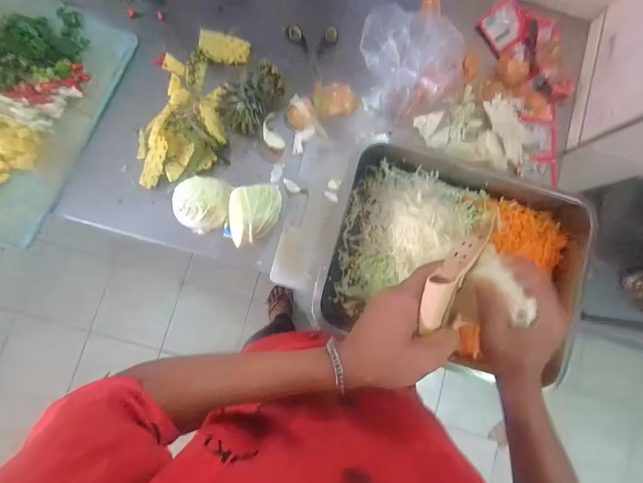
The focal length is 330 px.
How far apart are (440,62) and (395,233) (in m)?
0.302

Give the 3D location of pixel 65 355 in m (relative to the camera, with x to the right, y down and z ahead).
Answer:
(-1.396, 0.621, 1.776)

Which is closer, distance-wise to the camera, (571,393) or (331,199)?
(331,199)

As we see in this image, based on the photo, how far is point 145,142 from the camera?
0.592 metres

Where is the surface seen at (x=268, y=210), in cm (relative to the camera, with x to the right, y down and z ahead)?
(-8.6, -5.1, 53.3)

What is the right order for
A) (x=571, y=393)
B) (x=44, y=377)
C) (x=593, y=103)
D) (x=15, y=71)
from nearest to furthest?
(x=15, y=71)
(x=593, y=103)
(x=44, y=377)
(x=571, y=393)

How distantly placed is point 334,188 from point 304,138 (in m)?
0.113

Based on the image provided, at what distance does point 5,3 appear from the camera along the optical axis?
0.550m

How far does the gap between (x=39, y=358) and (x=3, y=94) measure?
1711 mm

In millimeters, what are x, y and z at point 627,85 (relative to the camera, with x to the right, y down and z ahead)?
(523, -266, 557)

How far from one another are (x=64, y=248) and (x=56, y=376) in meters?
0.721

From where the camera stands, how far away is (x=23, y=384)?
1549mm

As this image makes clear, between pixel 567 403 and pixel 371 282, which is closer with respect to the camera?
pixel 371 282

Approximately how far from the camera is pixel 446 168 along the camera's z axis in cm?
56.8

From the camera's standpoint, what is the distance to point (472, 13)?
0.667m

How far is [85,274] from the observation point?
5.005 ft

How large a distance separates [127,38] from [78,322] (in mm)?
1701

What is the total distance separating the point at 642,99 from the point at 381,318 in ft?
1.915

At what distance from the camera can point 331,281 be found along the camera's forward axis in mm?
588

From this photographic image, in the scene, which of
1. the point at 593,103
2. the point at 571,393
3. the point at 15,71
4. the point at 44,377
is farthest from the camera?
the point at 571,393

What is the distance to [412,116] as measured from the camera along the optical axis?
613 mm

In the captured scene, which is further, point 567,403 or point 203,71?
point 567,403

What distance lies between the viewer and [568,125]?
65.6 centimetres
